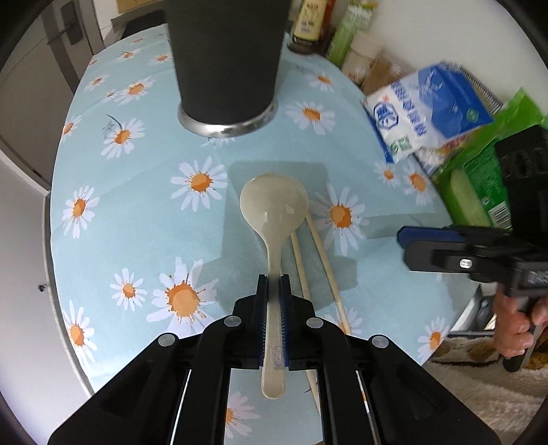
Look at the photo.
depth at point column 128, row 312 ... 13.9cm
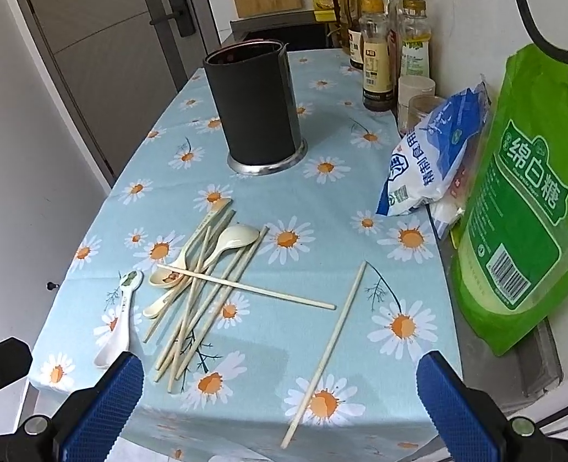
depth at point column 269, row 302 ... 32.1cm
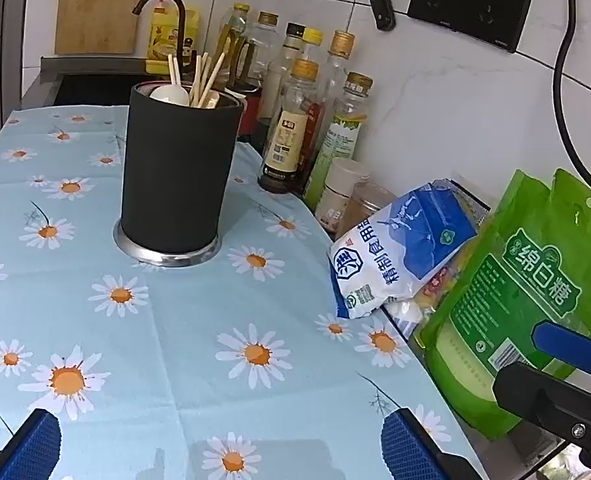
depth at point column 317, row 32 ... 57.3cm
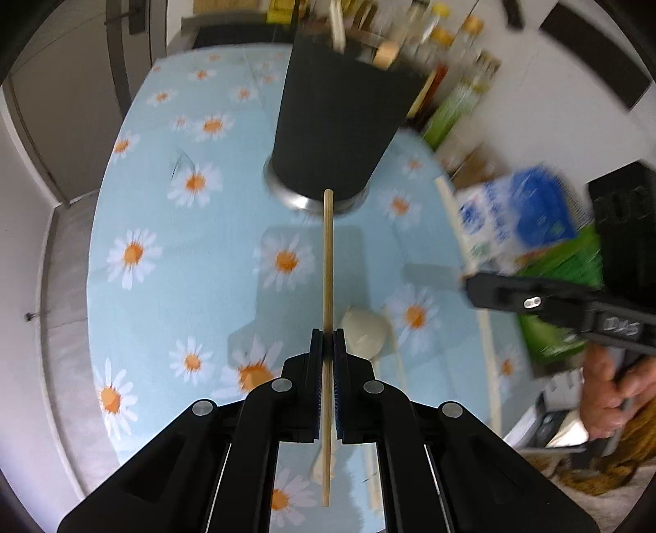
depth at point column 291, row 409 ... 7.4cm
